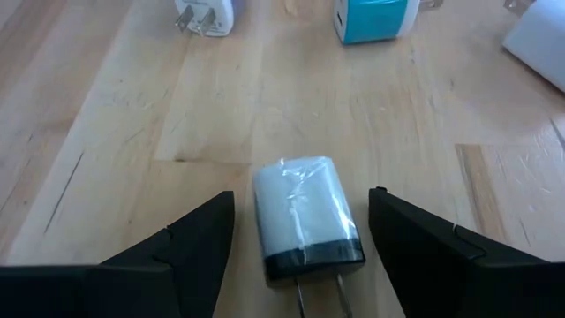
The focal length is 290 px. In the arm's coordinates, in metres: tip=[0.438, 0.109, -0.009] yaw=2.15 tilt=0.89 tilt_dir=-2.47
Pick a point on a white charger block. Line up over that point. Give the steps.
White charger block: pixel (304, 220)
Where the gripper would land: (309, 206)
Offset right in the image ≈ -0.001 m
Offset up in the image ≈ -0.012 m
Image right, in the arm's axes = (cos(yaw), sin(yaw)) = (cos(2.15), sin(2.15)) = (-0.547, 0.837)
Image up, in the arm's axes = (-sin(yaw), cos(yaw)) = (-0.837, -0.547)
Move = offset right * image right + offset up * image up = -0.001 * (-0.547, 0.837) + (-0.012) * (-0.837, -0.547) = (0.011, 0.006) m
Goal = tip + move = (0.438, 0.109) + (0.011, 0.006) = (0.449, 0.115) m
Distance to move = sqrt(0.011^2 + 0.006^2) = 0.013 m
Lined up to begin with (within 0.02 m)? 0.013 < 0.02, so yes
